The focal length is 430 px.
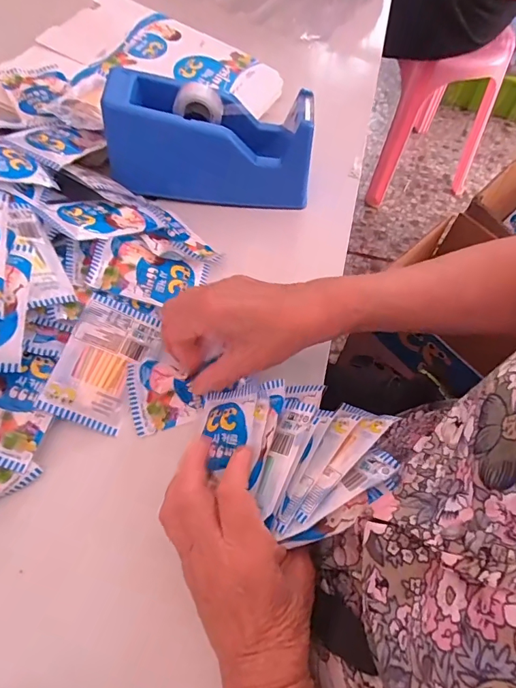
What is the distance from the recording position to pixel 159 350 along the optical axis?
37.6cm

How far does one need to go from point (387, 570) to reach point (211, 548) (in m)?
0.103

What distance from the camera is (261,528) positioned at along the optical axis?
0.861 feet

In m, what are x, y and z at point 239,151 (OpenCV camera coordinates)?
(-0.017, -0.185, 0.425)

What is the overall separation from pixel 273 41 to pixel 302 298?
502 mm

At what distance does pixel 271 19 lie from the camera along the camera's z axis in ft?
2.059

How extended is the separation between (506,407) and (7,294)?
342mm

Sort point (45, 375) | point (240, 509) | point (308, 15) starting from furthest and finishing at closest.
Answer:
point (308, 15), point (45, 375), point (240, 509)

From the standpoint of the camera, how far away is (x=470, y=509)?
0.219 m

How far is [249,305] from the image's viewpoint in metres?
0.312

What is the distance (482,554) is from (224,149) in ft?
1.280

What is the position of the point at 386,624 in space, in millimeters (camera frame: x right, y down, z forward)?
(67, 147, 219)

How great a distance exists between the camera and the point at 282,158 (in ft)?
1.422

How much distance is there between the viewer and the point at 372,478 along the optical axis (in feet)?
0.922

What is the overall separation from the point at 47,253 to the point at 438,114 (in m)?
1.813

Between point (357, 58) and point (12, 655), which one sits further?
point (357, 58)

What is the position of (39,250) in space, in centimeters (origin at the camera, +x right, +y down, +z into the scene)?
(-17.8, -7.6, 36.6)

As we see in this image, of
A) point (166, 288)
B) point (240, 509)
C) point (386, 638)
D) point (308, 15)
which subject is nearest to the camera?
point (386, 638)

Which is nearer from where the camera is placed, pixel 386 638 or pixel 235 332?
pixel 386 638

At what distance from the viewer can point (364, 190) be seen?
4.769 ft

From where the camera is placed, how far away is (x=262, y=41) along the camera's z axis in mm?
629

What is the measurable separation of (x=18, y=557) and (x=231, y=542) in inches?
6.42

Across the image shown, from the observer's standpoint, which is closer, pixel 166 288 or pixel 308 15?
pixel 166 288
